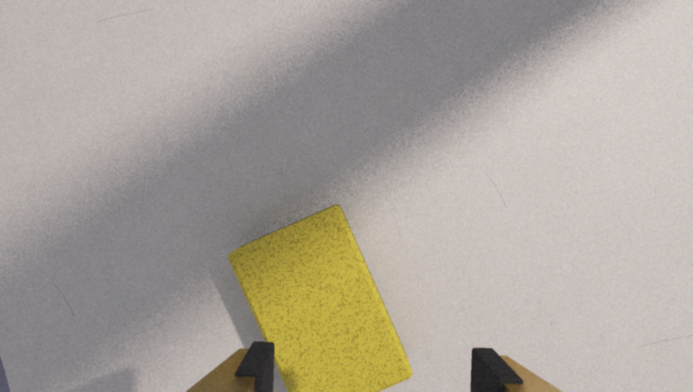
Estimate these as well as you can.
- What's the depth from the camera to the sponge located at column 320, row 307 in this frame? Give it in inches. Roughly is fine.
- About 9 in from the camera.
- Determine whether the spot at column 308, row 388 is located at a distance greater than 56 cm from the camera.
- no
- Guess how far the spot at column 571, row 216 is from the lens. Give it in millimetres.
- 250 mm, roughly.
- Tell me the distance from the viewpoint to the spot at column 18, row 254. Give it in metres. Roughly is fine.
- I'd say 0.25 m.
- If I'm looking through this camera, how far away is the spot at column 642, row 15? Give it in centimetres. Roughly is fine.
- About 25 cm from the camera.
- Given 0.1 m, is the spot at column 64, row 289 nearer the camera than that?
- no
